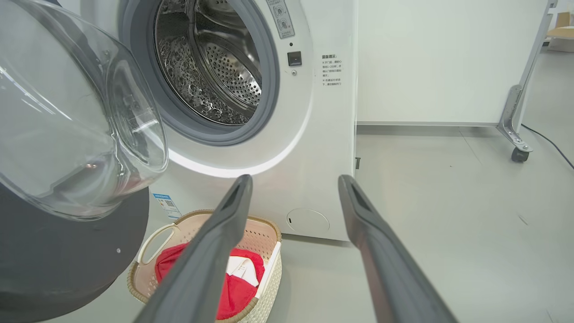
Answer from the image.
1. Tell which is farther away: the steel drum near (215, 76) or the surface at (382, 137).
The surface at (382, 137)
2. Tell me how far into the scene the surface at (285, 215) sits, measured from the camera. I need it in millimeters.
555 mm
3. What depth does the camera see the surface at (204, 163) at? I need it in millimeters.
549 mm
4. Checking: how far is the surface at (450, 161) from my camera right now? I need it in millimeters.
813 mm
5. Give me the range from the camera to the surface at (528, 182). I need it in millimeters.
673 mm
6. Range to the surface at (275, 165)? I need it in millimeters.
468 mm
